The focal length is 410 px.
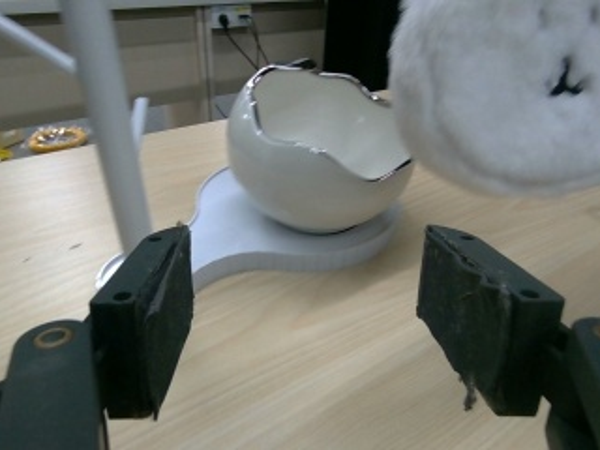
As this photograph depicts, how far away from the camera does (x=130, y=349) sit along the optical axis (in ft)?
0.22

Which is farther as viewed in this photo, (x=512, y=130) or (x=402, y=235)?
(x=402, y=235)

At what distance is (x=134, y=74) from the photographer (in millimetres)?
1506

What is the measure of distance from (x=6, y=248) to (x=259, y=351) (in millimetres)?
215

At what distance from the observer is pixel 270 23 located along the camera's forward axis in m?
1.67

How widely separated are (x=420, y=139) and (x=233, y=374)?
0.15 metres

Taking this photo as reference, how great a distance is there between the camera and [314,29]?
1.79 m

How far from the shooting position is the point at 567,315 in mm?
259

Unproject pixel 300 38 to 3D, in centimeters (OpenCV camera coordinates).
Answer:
(0.1, -81.8, 178.2)

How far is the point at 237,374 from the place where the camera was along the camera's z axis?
211mm

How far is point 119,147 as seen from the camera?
19.9 cm

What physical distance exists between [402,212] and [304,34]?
1.65 meters

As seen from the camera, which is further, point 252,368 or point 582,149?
point 252,368

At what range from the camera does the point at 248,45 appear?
65.82 inches

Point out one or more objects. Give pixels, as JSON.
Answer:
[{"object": "egg-shaped bowl", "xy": [314, 149]}]

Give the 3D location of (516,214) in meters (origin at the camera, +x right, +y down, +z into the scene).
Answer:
(0.186, -0.009, 0.362)

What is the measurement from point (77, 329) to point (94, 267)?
0.24 meters
